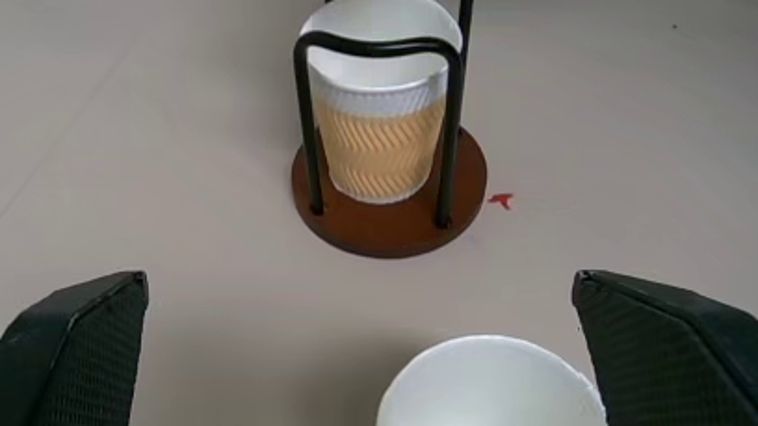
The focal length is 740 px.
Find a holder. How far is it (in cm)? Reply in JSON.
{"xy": [413, 227], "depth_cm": 36.4}
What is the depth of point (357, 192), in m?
0.37
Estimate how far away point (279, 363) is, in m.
0.34
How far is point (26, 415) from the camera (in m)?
0.07
